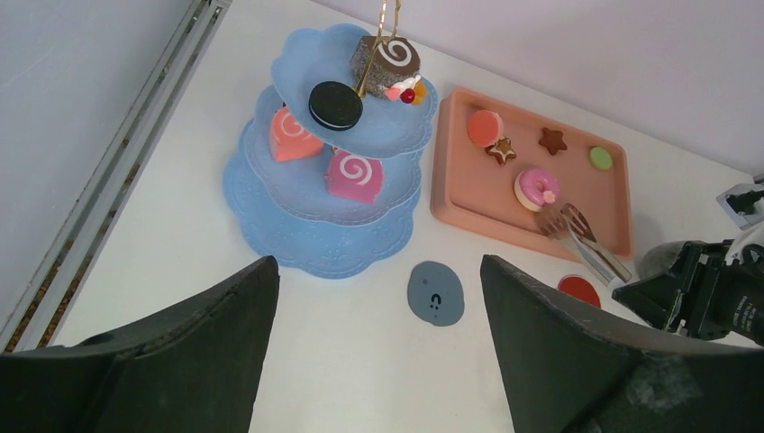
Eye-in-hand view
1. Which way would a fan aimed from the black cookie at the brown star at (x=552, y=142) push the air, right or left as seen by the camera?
right
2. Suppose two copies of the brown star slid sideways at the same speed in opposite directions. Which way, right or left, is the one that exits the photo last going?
left
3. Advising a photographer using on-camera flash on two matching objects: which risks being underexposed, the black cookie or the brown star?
the brown star
